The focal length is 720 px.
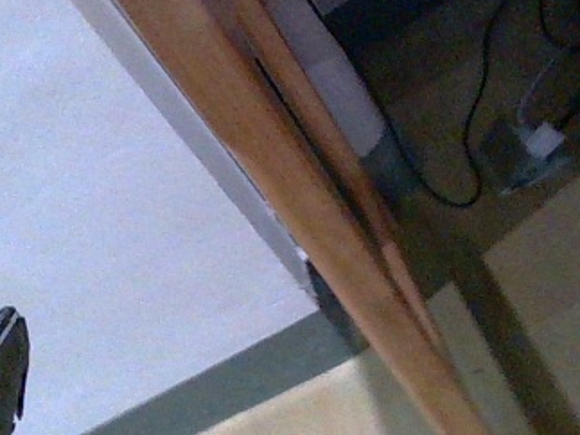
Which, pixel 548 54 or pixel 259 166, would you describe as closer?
pixel 259 166

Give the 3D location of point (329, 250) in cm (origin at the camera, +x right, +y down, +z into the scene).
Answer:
(2.6, 2.2, 48.2)

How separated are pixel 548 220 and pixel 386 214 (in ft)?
0.721

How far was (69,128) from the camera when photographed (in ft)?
2.287

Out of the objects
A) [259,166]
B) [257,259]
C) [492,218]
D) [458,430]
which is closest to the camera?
[259,166]

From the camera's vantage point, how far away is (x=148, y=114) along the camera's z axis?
70.6 centimetres

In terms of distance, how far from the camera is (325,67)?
0.944 m

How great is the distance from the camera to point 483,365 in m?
0.874

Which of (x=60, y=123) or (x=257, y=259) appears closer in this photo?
(x=60, y=123)

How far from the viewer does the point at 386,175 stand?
1.067 meters

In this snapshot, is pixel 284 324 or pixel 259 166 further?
pixel 284 324

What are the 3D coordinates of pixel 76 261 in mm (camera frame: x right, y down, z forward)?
(-240, 49, 794)

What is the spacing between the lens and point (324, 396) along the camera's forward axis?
0.962 m

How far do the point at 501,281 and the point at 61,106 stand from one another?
1.920 ft

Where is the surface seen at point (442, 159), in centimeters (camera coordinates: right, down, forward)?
(23.7, -9.2, 113.6)

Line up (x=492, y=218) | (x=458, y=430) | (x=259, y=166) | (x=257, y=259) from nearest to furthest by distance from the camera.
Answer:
(x=259, y=166)
(x=458, y=430)
(x=257, y=259)
(x=492, y=218)

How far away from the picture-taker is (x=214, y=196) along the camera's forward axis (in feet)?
2.564

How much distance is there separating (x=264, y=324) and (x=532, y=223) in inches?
15.00

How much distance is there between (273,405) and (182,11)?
2.405ft

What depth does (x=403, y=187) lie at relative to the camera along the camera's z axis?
1086 millimetres

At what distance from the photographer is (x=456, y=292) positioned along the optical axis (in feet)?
3.160

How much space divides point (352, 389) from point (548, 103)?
0.524 metres

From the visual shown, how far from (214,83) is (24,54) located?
0.336m
